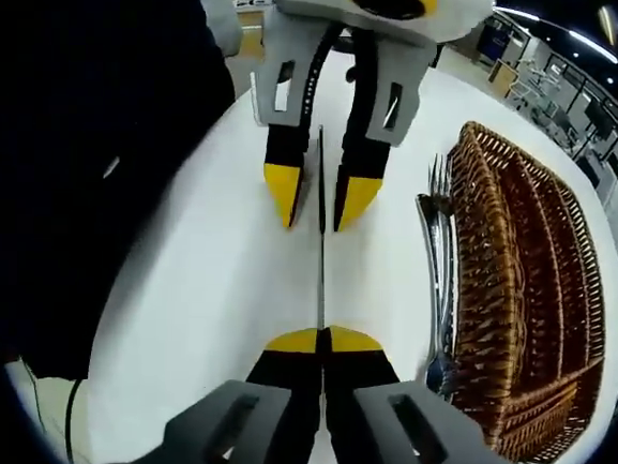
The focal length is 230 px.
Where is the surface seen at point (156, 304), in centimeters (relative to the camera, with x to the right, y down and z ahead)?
(-10.6, 5.0, 12.4)

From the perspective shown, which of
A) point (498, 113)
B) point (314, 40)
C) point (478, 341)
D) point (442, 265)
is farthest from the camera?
point (498, 113)

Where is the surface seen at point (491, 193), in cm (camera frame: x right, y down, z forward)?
(13.1, -2.7, 12.2)

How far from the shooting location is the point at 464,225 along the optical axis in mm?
154

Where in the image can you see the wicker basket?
(523, 287)

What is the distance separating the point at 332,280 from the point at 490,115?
1.553 feet

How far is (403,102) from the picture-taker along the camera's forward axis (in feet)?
0.31

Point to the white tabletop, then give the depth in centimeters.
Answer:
(212, 266), 14.2 centimeters

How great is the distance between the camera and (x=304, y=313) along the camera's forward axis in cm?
13.0

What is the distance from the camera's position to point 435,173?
0.638 feet

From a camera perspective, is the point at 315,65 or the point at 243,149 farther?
the point at 243,149

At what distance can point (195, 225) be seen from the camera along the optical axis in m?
0.15

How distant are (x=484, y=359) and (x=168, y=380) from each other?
0.20 metres

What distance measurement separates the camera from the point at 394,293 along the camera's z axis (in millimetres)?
138

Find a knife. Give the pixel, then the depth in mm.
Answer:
[322,230], 158 mm

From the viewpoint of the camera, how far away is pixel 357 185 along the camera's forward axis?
12.6 centimetres

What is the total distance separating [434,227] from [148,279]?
0.23 metres

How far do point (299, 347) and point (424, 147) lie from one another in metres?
0.23

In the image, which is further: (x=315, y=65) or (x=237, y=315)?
(x=237, y=315)

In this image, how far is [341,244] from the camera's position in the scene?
153mm
